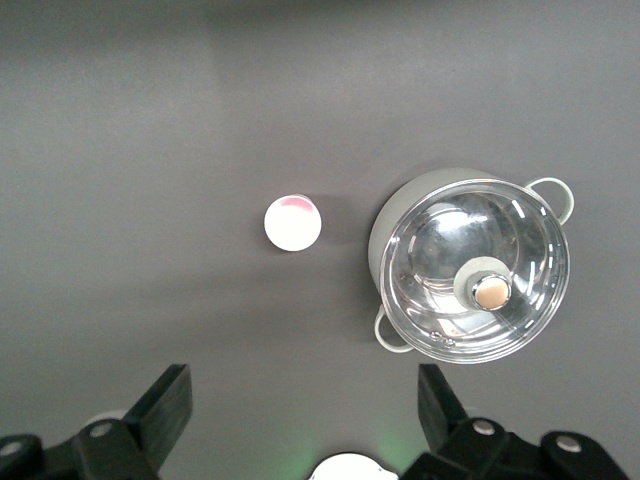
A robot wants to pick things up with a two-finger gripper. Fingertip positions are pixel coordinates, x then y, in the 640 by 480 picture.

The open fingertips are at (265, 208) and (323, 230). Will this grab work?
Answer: Yes

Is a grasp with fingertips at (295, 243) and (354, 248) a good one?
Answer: No

